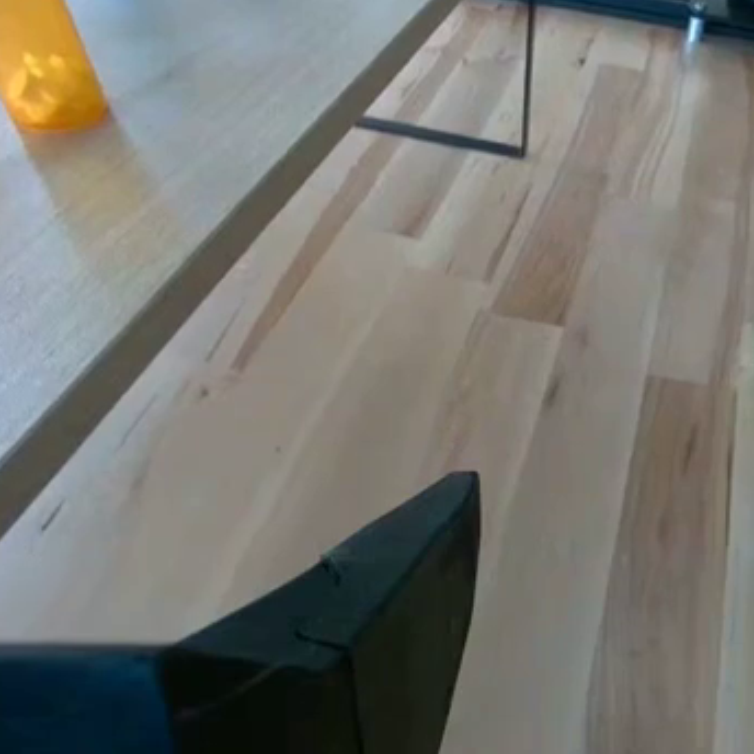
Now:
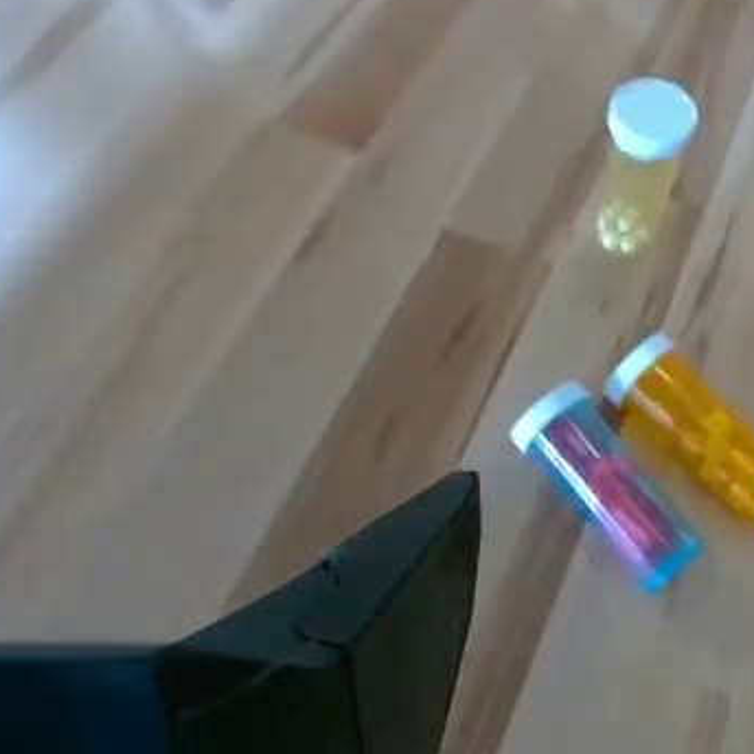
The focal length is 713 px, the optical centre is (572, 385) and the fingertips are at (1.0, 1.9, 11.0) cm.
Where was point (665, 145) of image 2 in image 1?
out of view
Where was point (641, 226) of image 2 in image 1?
out of view
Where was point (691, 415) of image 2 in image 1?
out of view
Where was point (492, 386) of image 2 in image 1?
[728, 482]
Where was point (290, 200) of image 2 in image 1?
[523, 366]
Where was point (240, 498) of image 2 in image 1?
[570, 587]
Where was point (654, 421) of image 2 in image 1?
out of view
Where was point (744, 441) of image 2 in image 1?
out of view
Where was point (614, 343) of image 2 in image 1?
out of view
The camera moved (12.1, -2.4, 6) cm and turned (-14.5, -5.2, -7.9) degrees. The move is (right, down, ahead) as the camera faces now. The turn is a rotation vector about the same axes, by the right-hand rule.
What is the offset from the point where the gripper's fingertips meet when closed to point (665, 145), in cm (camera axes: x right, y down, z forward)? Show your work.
In image 1: out of view, so can't triangulate
Estimated depth ≈ 21.2 cm
Right of the camera = (x - centre x) · depth / focal length = (665 - 572) · 21.2 / 713 = 2.8 cm
Down from the camera = (y - centre y) · depth / focal length = (145 - 385) · 21.2 / 713 = -7.1 cm
Offset = (right, down, depth) - fingertips = (2.8, -7.1, 21.2) - (1.0, 1.9, 11.0) = (1.8, -9.0, 10.2) cm
If I closed now, would that point be between the fingertips? no
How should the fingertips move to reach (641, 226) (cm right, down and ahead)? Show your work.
In image 1: out of view, so can't triangulate
Estimated depth ≈ 25.5 cm
Right of the camera = (x - centre x) · depth / focal length = (641 - 572) · 25.5 / 713 = 2.5 cm
Down from the camera = (y - centre y) · depth / focal length = (226 - 385) · 25.5 / 713 = -5.7 cm
Offset = (right, down, depth) - fingertips = (2.5, -5.7, 25.5) - (1.0, 1.9, 11.0) = (1.5, -7.6, 14.5) cm
If I closed now, would that point be between the fingertips? no
